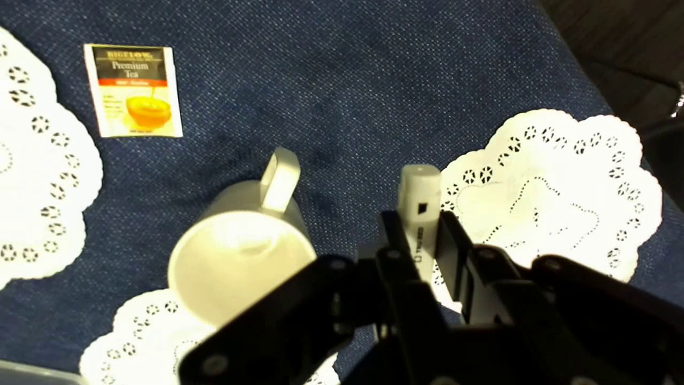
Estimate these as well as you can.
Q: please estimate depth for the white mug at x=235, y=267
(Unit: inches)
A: roughly 12.6 in
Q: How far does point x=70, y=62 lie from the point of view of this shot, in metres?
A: roughly 0.267 m
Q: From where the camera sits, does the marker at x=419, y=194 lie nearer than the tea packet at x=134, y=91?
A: yes
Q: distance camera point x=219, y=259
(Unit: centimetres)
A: roughly 31.1 cm
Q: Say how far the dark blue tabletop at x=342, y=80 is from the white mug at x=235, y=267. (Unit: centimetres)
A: roughly 17.4 cm
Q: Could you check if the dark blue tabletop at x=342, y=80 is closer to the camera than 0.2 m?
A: no
